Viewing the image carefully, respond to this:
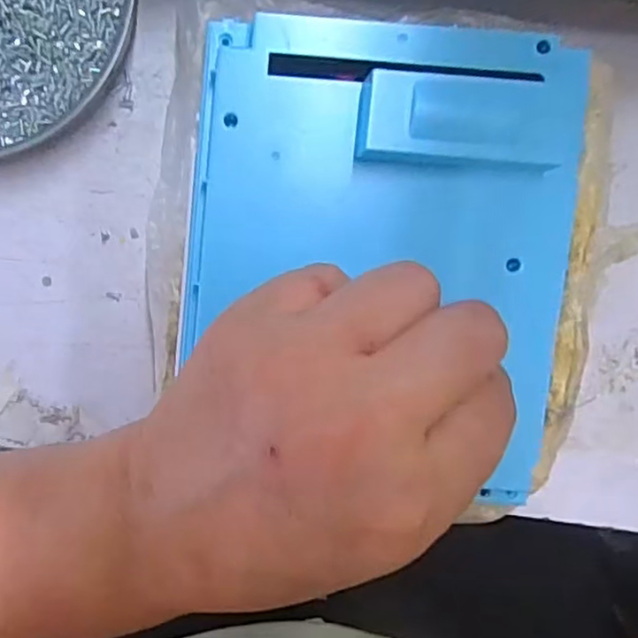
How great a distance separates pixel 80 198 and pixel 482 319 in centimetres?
17.7

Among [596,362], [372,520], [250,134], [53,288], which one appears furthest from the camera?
[596,362]

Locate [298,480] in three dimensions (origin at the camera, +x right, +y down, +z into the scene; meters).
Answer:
(-0.006, 0.038, 0.151)

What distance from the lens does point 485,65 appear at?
8.42 inches

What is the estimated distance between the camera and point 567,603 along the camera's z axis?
1.289 ft

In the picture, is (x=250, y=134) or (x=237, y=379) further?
(x=250, y=134)

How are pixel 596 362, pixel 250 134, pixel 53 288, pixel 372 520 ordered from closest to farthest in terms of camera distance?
pixel 372 520 < pixel 250 134 < pixel 53 288 < pixel 596 362

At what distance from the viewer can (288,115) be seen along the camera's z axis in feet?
0.684

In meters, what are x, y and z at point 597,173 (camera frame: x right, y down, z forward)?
(0.095, -0.051, 0.242)

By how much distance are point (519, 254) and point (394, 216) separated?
0.044m

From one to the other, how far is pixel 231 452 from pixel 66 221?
15.3 cm

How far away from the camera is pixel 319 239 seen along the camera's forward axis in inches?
8.31

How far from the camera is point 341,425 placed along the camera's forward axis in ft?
0.489

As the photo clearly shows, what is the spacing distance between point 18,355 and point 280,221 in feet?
0.461

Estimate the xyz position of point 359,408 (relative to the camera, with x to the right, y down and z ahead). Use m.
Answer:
(0.008, 0.021, 0.150)

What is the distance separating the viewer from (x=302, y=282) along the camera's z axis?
183mm

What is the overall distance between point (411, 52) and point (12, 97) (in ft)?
0.507

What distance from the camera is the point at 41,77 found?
0.241 m

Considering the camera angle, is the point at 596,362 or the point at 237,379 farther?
the point at 596,362

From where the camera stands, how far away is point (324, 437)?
0.488 ft

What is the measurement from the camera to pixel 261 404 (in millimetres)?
157

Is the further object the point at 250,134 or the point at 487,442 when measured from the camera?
the point at 250,134

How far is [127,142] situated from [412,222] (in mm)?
127
